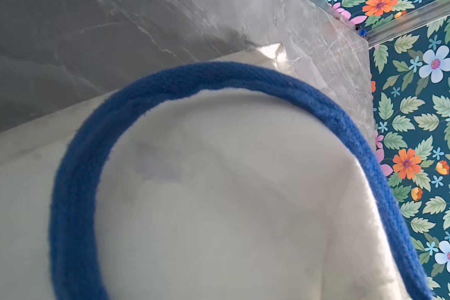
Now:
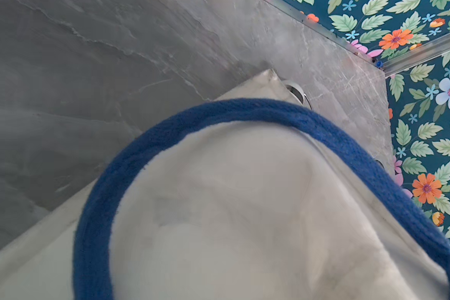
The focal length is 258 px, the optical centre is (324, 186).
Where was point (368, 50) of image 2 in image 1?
[351, 16]
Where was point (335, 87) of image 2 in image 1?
[314, 51]
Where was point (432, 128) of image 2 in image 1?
[414, 102]
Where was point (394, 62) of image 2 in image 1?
[379, 31]
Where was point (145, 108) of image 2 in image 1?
[89, 53]
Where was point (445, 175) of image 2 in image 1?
[425, 150]
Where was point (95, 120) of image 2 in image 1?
[25, 60]
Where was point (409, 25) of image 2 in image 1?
out of view
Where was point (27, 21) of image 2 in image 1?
out of view
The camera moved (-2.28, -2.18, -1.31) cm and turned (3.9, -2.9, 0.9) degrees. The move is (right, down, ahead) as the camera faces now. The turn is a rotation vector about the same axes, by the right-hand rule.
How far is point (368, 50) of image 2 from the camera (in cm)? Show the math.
Match in image 1: (351, 16)
Lens distortion: small, but non-square pixels can throw off triangulation
Depth by eye ≈ 72.9 cm
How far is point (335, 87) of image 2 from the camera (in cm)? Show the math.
Match in image 1: (314, 51)
Lens distortion: small, but non-square pixels can throw off triangulation
Depth by eye ≈ 58.9 cm
